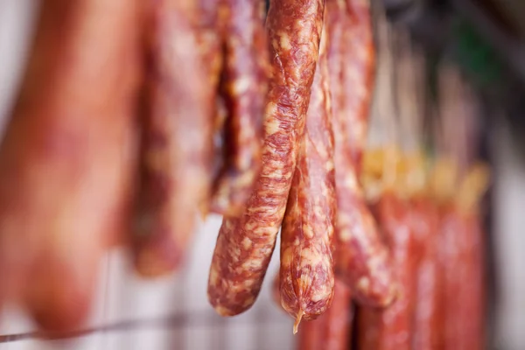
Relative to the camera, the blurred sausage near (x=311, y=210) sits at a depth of 45 cm.
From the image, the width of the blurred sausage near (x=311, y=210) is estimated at 3 cm.
